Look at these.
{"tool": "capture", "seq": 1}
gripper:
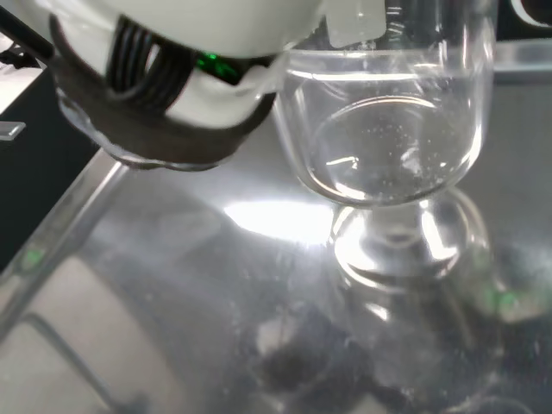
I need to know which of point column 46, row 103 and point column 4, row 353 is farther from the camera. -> Point column 46, row 103 lies farther out.
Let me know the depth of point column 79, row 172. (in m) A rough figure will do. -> Approximately 0.33 m.
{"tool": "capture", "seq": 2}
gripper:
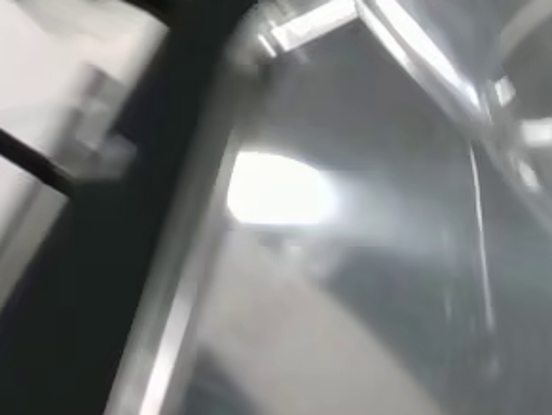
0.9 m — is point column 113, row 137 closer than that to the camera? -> yes
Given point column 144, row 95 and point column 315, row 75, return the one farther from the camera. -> I'd go with point column 144, row 95.
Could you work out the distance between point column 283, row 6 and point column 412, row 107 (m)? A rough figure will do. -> Around 0.13 m.
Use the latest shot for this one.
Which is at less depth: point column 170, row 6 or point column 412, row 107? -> Point column 412, row 107 is in front.
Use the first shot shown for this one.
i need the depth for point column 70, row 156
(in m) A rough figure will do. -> Around 0.34 m.
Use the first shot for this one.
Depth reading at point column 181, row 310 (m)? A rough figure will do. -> I'd estimate 0.24 m.
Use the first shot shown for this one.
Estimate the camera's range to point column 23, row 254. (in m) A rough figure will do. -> 0.29 m or so.
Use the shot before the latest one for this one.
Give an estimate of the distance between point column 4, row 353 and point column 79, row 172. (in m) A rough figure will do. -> The distance is about 0.12 m.
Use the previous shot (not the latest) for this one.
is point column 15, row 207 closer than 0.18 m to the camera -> no
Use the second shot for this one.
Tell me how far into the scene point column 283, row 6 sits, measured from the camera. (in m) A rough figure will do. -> It's roughly 0.51 m from the lens.
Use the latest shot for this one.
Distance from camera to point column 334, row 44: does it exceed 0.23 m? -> yes
